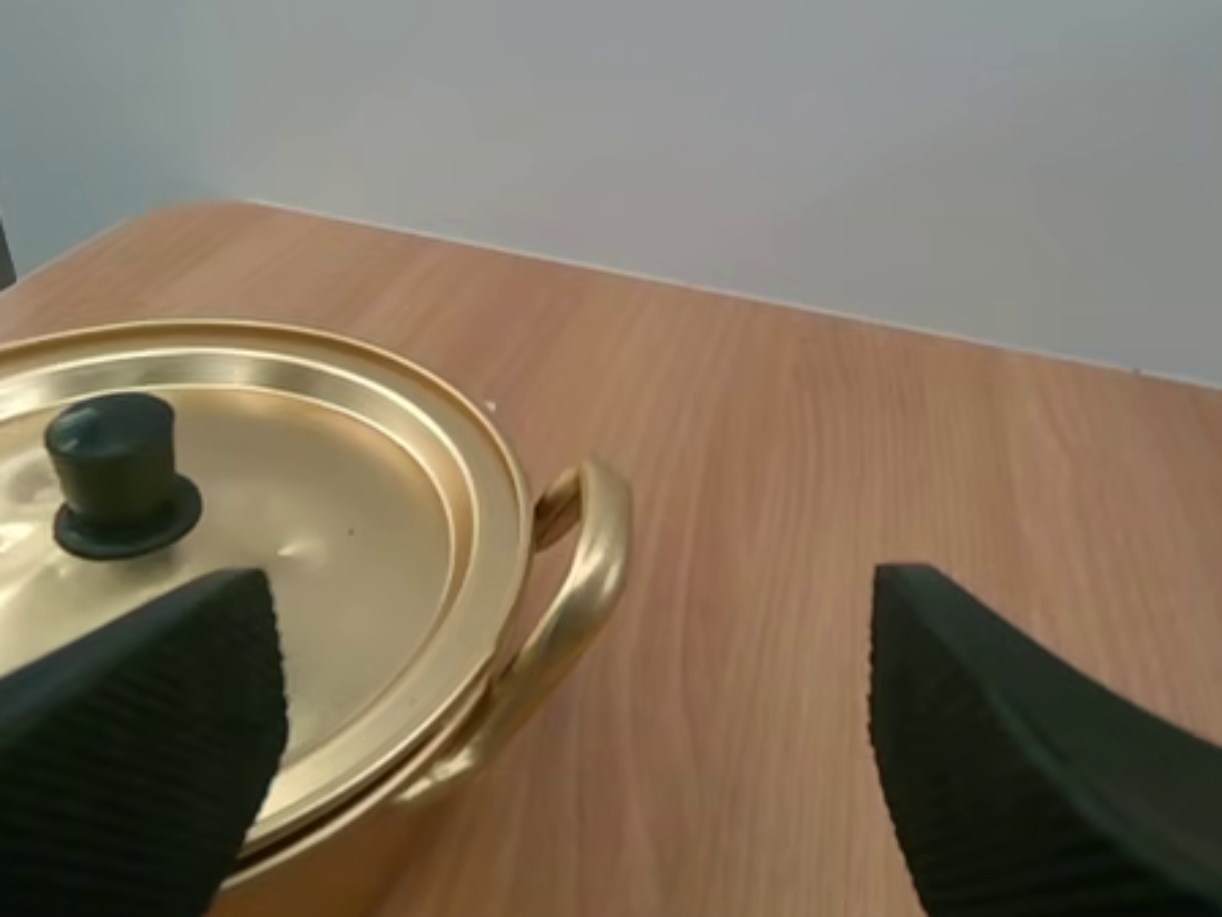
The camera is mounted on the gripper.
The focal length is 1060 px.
Pick the item nearer the photo's left edge: the black knob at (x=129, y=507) or the lid?
1. the lid 2. the black knob
Answer: 2
Would the black knob have to shift left in the image to move horizontally toward the lid?
1. yes 2. no
Answer: 2
